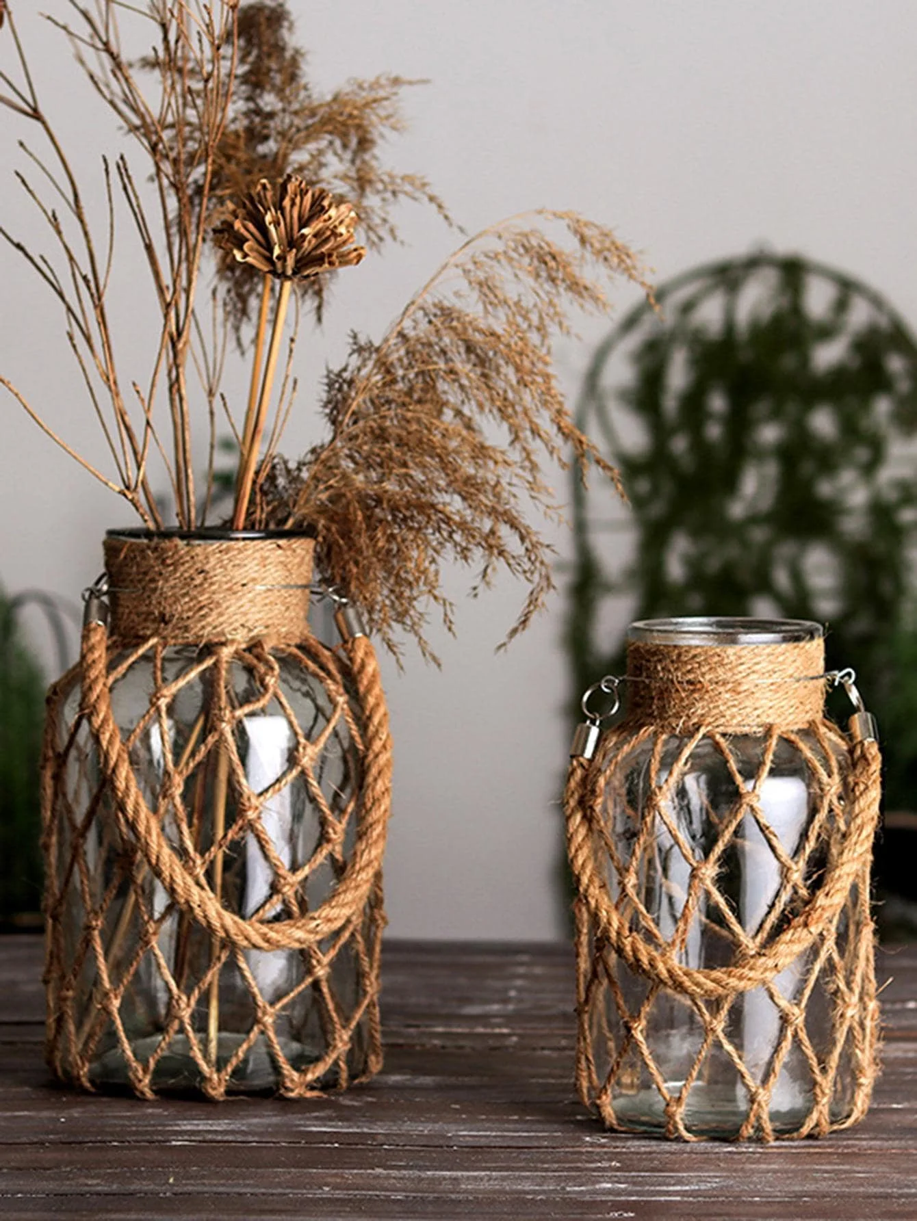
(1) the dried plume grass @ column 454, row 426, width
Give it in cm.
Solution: 13.6 cm
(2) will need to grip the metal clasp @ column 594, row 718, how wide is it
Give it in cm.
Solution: 1.1 cm
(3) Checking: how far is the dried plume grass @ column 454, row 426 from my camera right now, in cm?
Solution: 110.7 cm
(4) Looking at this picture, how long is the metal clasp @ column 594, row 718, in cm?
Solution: 3.8 cm
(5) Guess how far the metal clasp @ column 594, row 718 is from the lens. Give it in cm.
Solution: 105.0 cm
